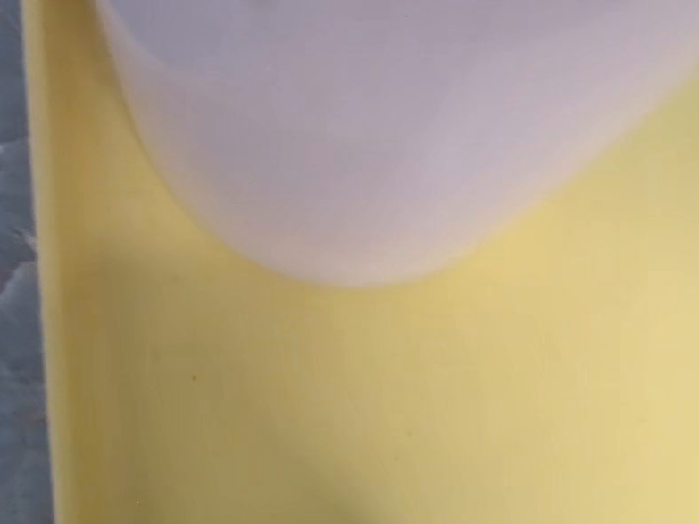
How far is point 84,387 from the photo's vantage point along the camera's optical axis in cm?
9.8

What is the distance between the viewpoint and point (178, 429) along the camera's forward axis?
0.099 metres

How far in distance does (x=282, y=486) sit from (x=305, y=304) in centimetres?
3.0

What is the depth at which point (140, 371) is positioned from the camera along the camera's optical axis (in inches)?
3.93

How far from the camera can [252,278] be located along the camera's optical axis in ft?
0.350

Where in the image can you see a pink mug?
[406,32]

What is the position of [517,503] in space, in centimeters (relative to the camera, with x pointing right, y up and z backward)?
(3.1, -4.2, -10.6)

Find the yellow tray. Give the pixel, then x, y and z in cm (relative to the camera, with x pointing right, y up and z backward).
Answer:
(590, 497), at (4.5, -4.1, -10.9)

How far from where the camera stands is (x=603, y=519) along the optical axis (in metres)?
0.108

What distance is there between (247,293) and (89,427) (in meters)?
0.034

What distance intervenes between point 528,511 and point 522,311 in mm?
34

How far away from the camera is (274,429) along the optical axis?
0.333 feet

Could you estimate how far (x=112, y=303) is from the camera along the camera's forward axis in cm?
10.1

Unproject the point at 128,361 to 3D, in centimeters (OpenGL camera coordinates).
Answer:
(-3.8, -1.6, -10.0)

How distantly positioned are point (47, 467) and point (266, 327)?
42 millimetres

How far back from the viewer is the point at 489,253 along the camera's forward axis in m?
0.115
